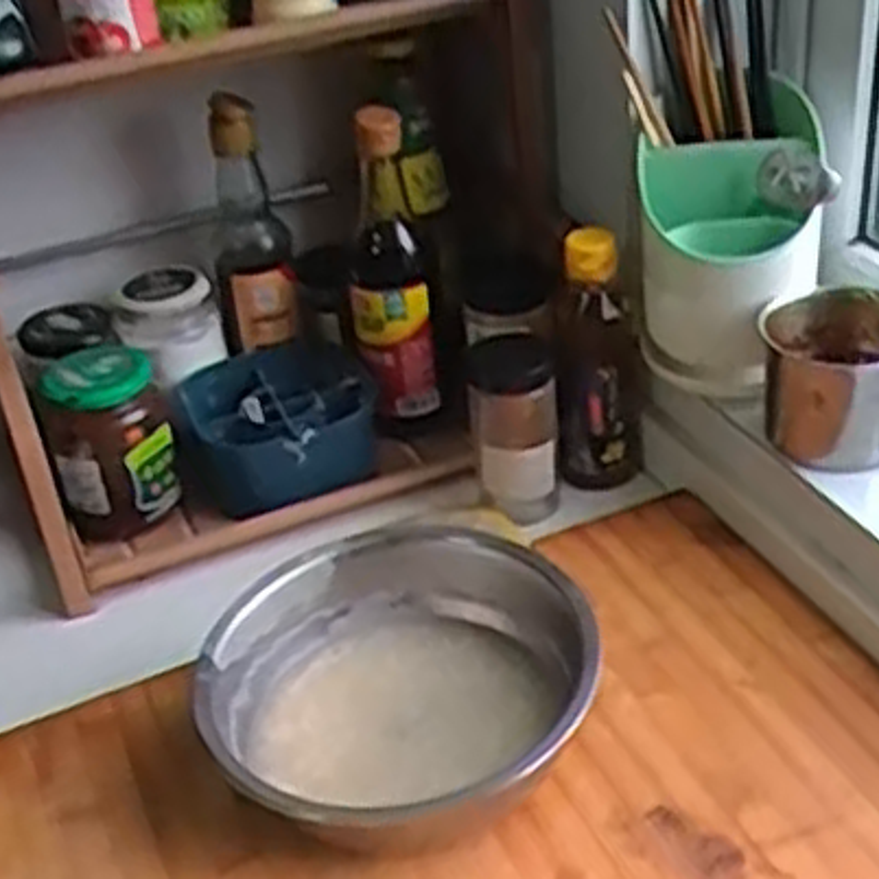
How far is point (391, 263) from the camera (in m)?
0.89
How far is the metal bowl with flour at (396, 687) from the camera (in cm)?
68.4
